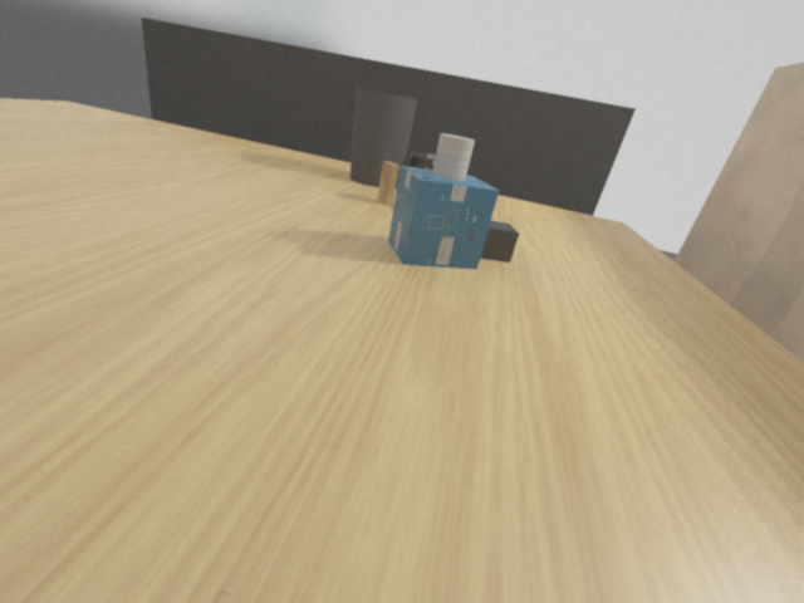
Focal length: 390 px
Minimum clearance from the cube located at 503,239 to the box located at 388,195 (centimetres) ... 15.5
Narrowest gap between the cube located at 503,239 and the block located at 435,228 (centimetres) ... 1.6
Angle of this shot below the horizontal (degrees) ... 27
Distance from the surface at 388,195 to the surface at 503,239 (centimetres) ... 19.2
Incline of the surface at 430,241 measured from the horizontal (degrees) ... 90
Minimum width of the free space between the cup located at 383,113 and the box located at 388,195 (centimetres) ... 8.0
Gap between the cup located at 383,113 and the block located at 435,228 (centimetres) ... 24.9
